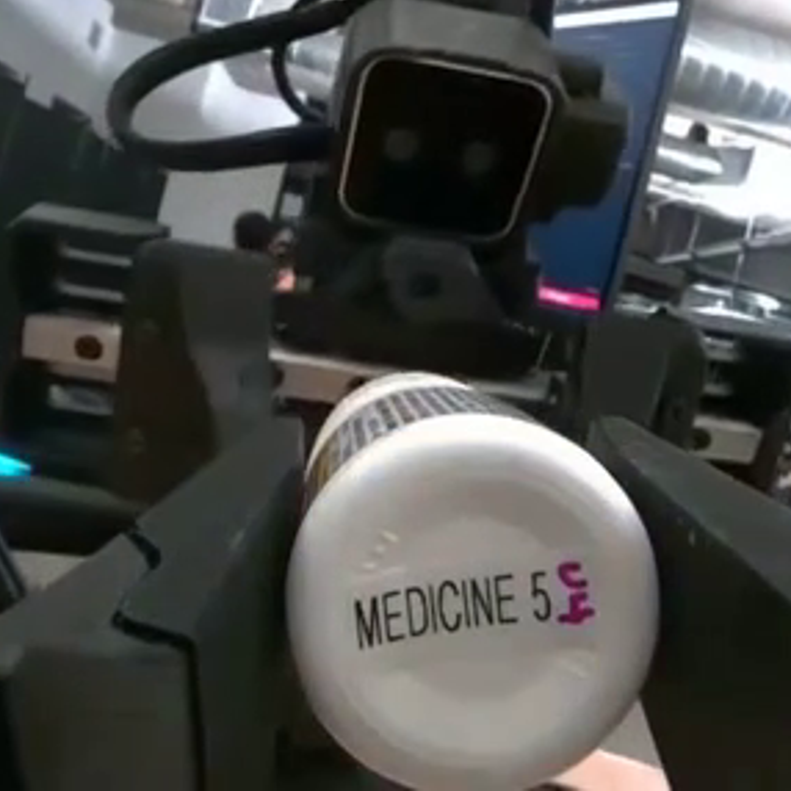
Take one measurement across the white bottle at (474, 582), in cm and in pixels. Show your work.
True size ≈ 3.4 cm
Edges: (289, 582), (656, 582)
Size in the image = 656 - 289 = 367 px
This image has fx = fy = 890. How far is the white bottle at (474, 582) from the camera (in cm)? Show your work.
Distance from the camera = focal length * true size / size in the image = 890 * 3.4 / 367 = 8.2 cm
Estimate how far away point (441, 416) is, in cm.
8.5
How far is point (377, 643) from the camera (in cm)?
8.0
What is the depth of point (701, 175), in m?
4.798
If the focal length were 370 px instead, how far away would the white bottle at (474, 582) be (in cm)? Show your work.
Distance from the camera = focal length * true size / size in the image = 370 * 3.4 / 367 = 3.4 cm
